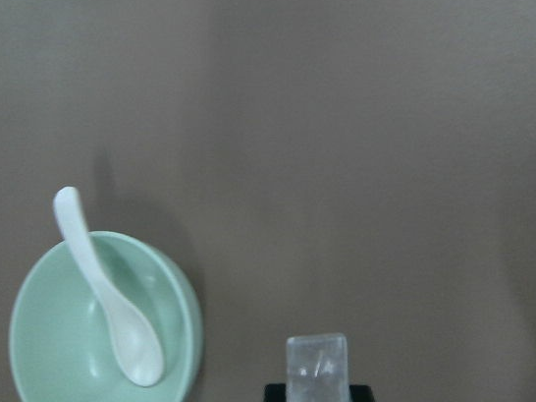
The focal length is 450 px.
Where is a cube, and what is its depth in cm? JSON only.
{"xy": [316, 363], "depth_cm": 14.3}
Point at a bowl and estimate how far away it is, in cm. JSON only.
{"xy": [52, 324], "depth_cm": 31.6}
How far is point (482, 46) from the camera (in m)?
0.30
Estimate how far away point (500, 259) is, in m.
0.28
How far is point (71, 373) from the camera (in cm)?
31.3
